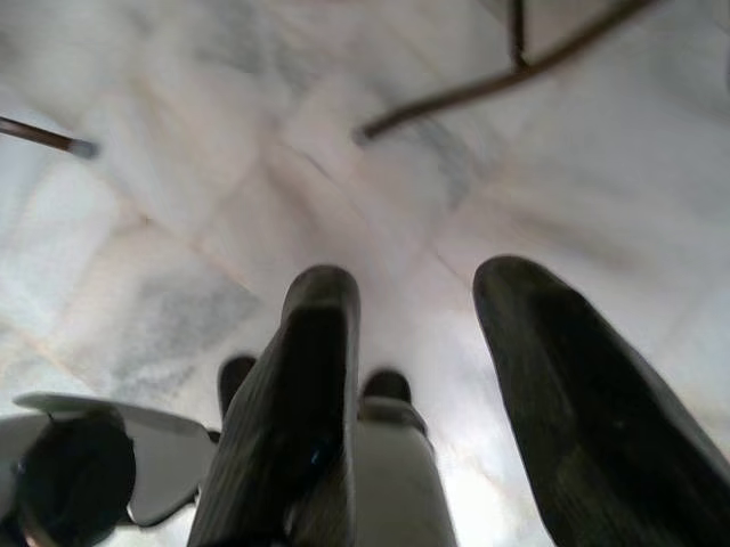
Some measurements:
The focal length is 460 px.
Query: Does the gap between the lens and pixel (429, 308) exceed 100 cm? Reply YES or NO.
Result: NO
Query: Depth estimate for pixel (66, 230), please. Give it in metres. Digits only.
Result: 0.712
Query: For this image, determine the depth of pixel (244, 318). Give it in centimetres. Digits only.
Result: 65.8
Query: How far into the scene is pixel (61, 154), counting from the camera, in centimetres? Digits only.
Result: 74.8
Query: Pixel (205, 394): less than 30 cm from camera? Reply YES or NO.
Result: NO
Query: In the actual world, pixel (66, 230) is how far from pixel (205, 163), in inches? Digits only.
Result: 9.6
